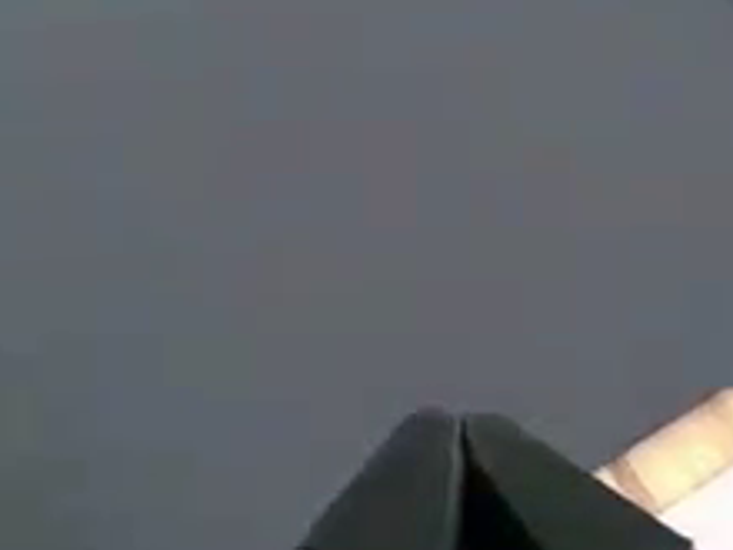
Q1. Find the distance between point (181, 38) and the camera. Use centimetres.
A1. 30.5cm.

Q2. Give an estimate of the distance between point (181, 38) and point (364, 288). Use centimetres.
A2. 9.1cm.

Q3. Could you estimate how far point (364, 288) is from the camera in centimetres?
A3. 27.6cm.

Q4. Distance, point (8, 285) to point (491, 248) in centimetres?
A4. 12.4cm.

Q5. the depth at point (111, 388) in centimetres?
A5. 26.2cm.

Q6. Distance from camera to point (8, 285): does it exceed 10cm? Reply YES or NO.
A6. YES.

